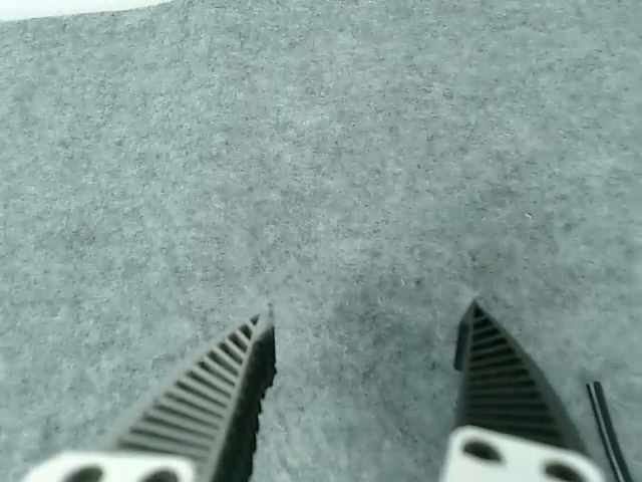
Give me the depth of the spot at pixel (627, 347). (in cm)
19.9 cm, roughly.
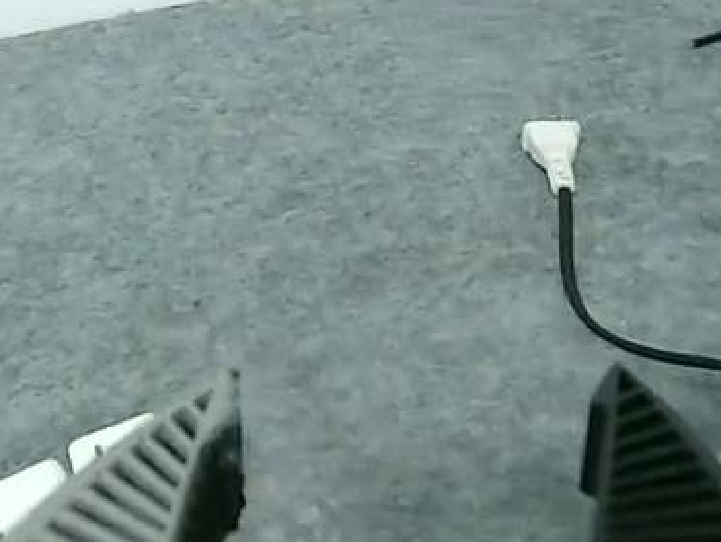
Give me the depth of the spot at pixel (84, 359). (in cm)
31.7 cm, roughly.
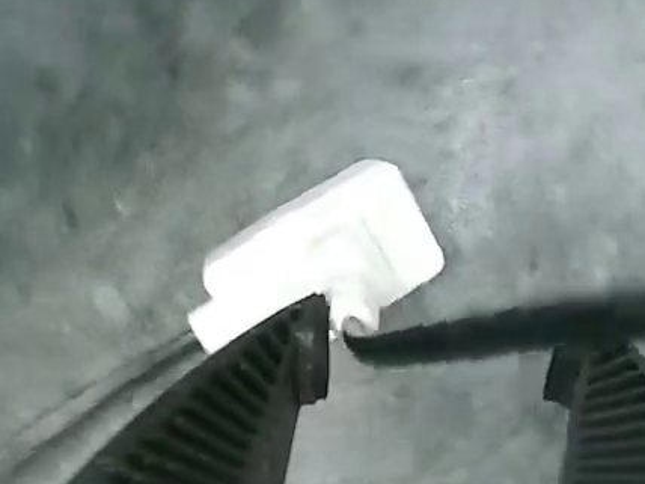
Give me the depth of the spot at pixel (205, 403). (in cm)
10.2 cm, roughly.
